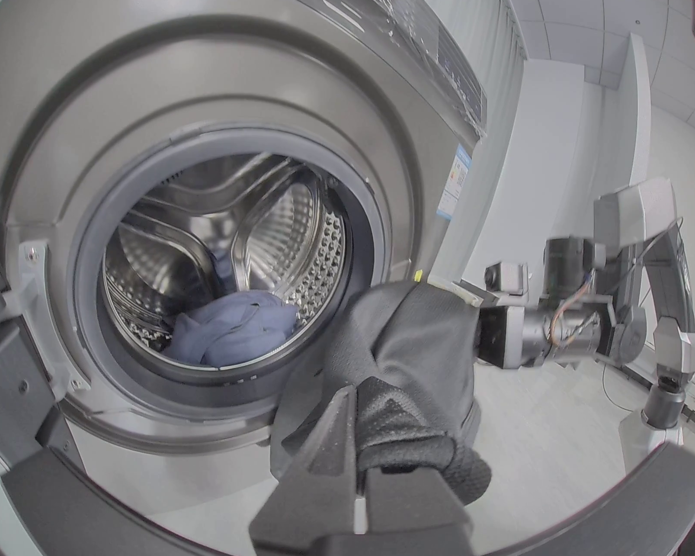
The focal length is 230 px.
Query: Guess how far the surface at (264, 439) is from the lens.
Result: The surface at (264, 439) sits about 29.4 centimetres away.
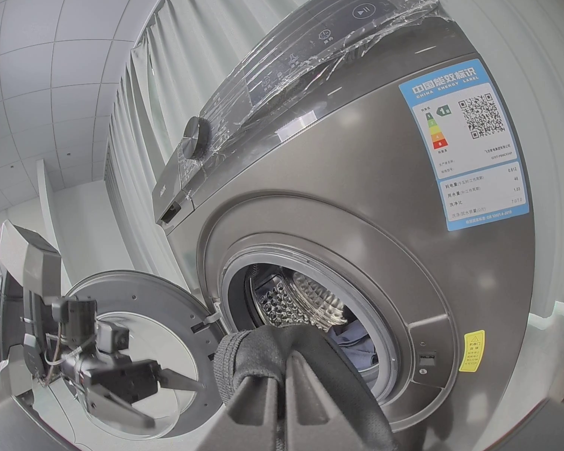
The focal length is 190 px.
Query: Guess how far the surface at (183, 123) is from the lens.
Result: The surface at (183, 123) sits about 111.6 centimetres away.
